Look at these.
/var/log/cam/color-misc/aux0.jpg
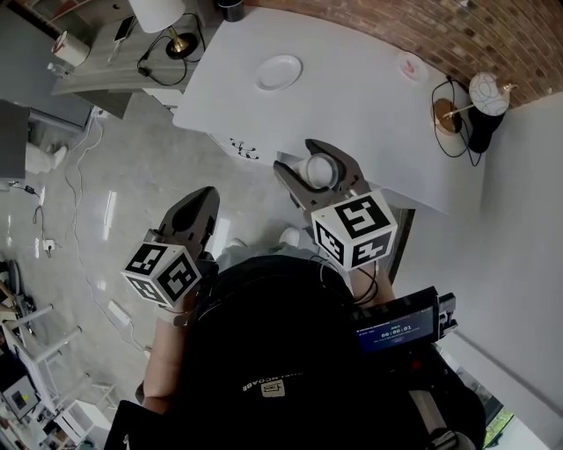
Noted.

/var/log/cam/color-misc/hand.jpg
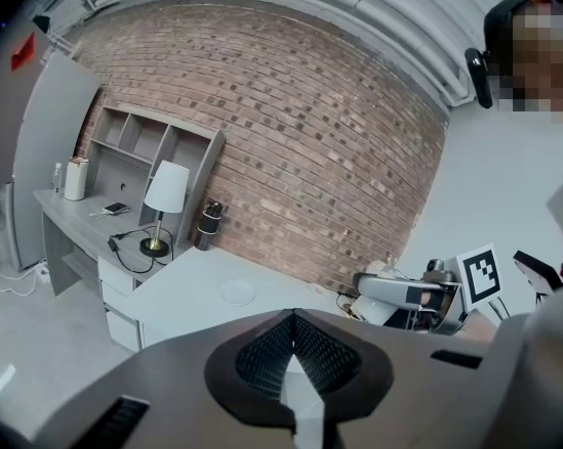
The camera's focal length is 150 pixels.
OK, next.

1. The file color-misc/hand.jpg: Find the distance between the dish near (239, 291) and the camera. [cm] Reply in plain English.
58.7 cm from the camera.
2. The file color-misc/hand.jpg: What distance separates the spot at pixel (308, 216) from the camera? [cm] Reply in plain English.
The camera is 87.1 cm from the spot at pixel (308, 216).
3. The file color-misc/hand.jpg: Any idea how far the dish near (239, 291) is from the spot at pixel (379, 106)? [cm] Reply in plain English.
134.0 cm or so.
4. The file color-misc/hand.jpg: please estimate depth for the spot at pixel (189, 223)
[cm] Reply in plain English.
It's 77.4 cm away.
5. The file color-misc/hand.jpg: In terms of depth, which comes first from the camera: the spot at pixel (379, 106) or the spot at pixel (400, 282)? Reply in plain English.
Looks like the spot at pixel (400, 282).
